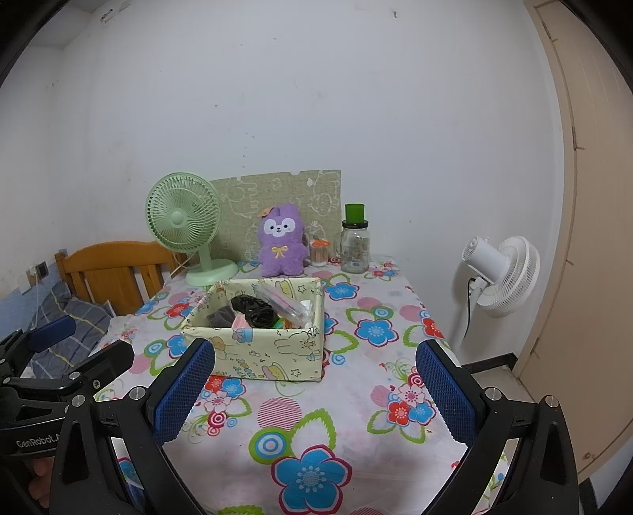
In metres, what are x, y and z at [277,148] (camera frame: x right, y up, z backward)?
(-0.114, 0.375, -0.675)

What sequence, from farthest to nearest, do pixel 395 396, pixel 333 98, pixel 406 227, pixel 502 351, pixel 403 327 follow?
pixel 502 351
pixel 406 227
pixel 333 98
pixel 403 327
pixel 395 396

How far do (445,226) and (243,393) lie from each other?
2.592 feet

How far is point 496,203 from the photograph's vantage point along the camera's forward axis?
71.1 cm

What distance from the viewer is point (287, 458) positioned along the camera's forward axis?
0.704 feet

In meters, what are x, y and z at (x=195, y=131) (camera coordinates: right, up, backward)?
(-0.393, 0.462, -0.638)

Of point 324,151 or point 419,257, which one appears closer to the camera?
point 324,151

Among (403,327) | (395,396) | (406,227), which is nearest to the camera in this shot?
(395,396)

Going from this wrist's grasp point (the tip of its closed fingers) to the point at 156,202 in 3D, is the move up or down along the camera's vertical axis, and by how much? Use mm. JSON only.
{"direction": "up", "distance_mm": 213}

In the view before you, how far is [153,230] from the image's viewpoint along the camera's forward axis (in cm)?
54.8

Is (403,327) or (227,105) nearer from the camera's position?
(403,327)

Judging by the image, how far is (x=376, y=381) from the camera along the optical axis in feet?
1.052

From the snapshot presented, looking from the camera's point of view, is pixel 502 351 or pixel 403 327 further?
pixel 502 351

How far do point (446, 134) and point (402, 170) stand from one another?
219 mm

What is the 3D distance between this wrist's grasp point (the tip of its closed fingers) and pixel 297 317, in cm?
22.9

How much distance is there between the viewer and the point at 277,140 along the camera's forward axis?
0.663m

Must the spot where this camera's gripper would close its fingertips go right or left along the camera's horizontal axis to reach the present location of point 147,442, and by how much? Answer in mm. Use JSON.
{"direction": "left", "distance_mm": 47}

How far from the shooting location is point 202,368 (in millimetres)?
93

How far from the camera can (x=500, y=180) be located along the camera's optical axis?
67.4 centimetres

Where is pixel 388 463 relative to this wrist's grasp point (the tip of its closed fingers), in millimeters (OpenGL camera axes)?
(80, -176, -70)

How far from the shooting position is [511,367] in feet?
3.288

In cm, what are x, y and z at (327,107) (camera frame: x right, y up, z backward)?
(3.9, 49.9, -62.0)

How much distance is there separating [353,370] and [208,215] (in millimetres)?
484

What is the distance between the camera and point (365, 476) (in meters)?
0.188

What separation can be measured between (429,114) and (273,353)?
0.812m

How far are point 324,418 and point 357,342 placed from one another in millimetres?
163

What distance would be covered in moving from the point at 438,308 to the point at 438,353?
0.912 m
